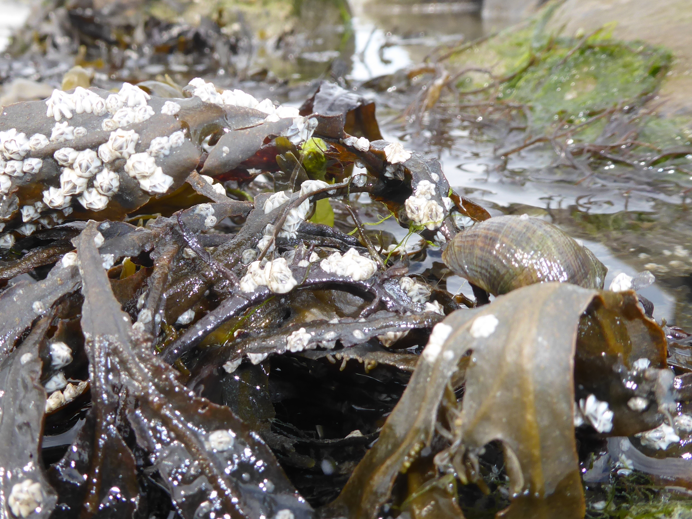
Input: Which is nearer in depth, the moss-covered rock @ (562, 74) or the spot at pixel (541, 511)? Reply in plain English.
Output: The spot at pixel (541, 511), by the look of it.
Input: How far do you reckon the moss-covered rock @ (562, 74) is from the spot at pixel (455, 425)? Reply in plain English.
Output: Just about 64.0cm.
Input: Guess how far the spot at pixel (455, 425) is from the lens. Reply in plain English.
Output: I'd say 43.8cm.
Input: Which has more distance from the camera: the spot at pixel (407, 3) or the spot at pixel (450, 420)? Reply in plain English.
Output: The spot at pixel (407, 3) is deeper.
